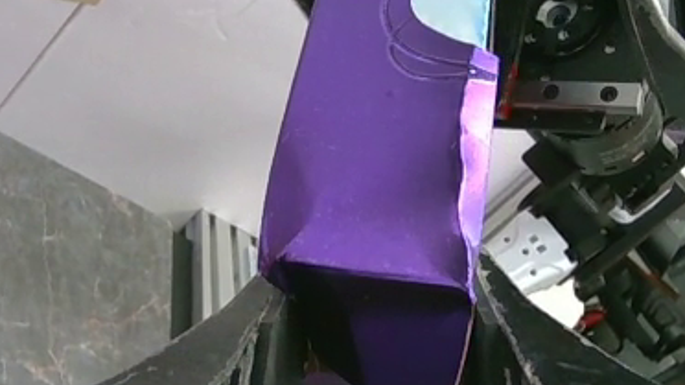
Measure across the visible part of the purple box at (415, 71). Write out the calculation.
True size ≈ 3.9 cm
Edges: (300, 57), (493, 82)
Size in the image = √((493 - 300)² + (82 - 57)²) = 195 px
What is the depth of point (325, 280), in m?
0.122
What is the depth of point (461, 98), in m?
0.139
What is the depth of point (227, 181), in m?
0.797
